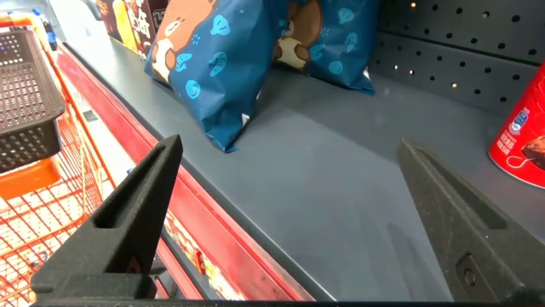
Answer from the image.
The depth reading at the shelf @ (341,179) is 21.9 cm.
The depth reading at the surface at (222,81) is 27.0 cm.
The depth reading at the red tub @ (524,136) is 22.4 cm.
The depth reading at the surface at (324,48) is 36.3 cm.
